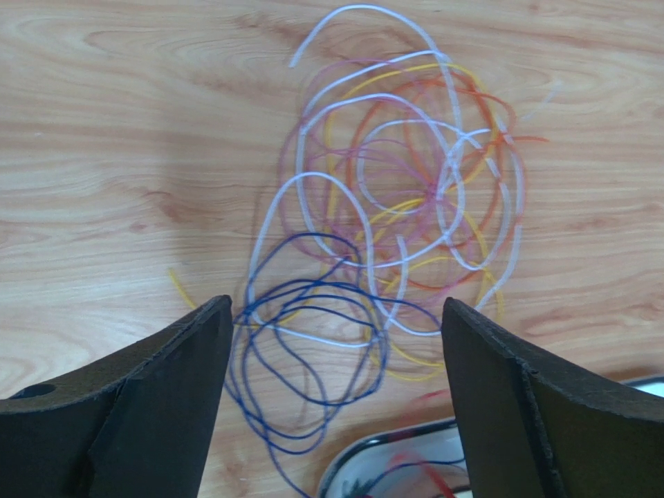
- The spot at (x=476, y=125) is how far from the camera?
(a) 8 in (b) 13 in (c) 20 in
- (b)
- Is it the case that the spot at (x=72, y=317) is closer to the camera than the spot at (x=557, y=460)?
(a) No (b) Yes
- (a)
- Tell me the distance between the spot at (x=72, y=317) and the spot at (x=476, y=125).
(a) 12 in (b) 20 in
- (a)
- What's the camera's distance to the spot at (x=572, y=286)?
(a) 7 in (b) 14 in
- (b)
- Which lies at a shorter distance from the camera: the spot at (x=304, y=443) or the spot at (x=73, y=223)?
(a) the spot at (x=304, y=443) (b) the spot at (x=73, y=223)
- (b)
